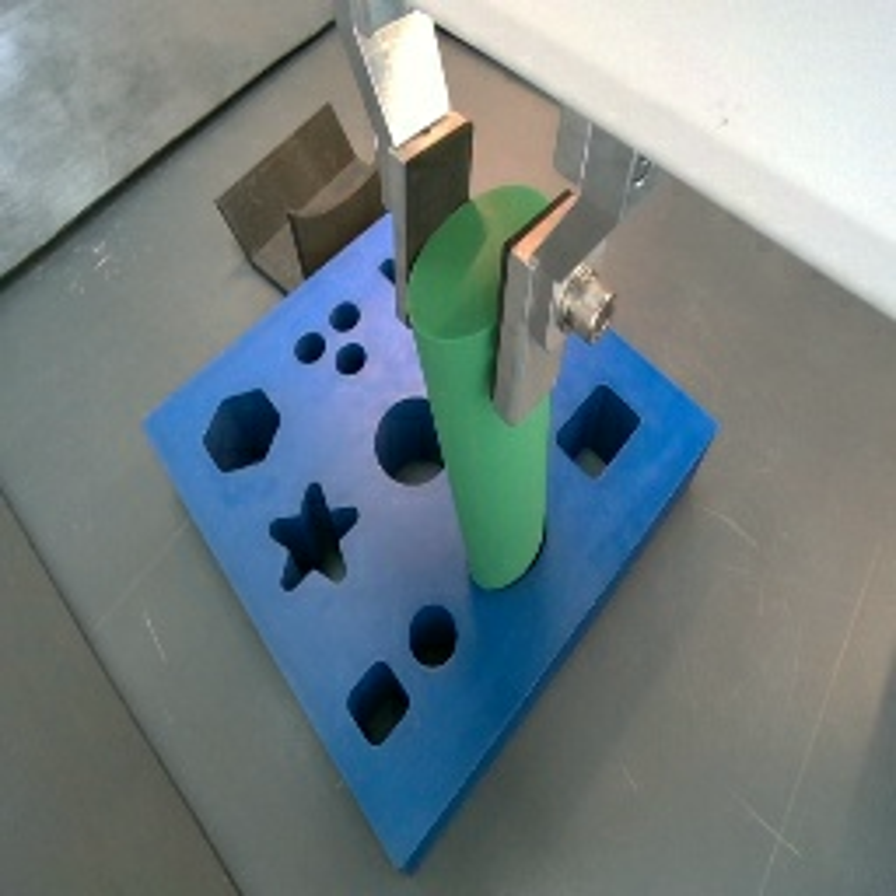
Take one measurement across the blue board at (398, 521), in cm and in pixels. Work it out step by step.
Real span ≈ 23.6 cm
Endpoints: (198, 374), (567, 645)
Apparent span = sqrt((567 - 198)^2 + (645 - 374)^2) = 458 px
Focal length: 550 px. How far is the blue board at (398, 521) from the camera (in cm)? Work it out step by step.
Distance = focal length * real span / apparent span = 550 * 23.6 / 458 = 28.3 cm
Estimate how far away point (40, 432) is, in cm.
37.6
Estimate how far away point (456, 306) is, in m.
0.139
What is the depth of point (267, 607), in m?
0.262
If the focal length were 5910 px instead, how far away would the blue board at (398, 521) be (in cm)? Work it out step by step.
Distance = focal length * real span / apparent span = 5910 * 23.6 / 458 = 304.5 cm
